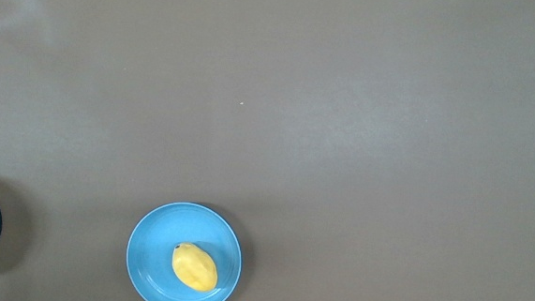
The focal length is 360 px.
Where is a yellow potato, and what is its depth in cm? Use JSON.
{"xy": [194, 266], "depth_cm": 58.4}
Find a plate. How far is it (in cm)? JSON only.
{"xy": [177, 223], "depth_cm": 62.9}
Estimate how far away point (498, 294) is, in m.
0.623
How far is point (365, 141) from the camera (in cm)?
60.9
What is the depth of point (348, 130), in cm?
60.9
